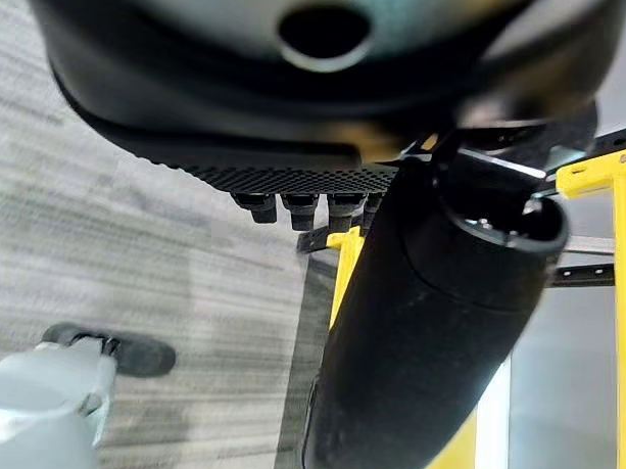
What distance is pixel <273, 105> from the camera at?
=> around 5.2 centimetres
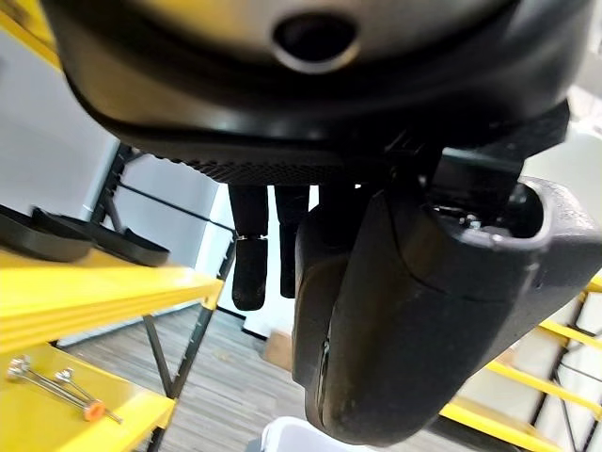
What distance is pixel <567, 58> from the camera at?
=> around 4.2 centimetres
